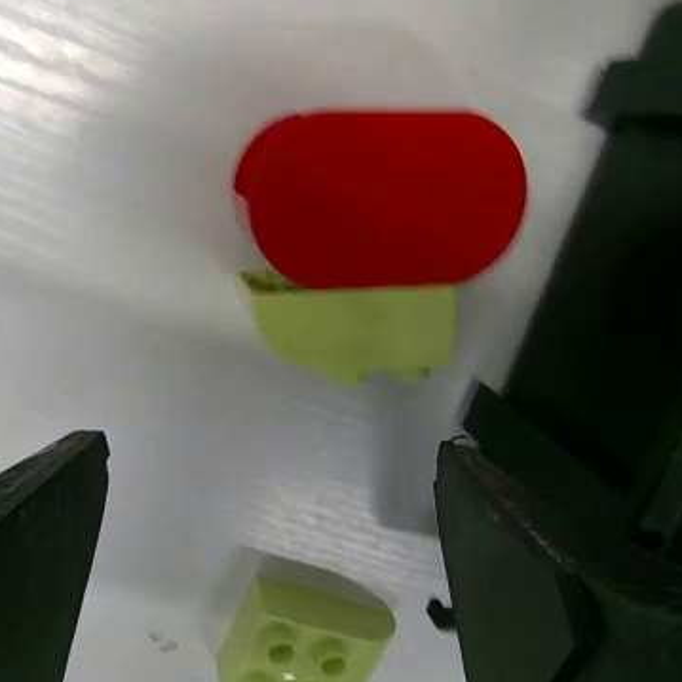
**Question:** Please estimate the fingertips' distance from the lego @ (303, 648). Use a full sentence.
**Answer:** The separation between the fingertips and the lego @ (303, 648) measures 8.3 centimetres.

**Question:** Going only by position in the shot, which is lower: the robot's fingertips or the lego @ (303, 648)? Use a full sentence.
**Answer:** The lego @ (303, 648) is lower in the shot.

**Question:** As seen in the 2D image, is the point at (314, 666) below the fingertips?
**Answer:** Yes.

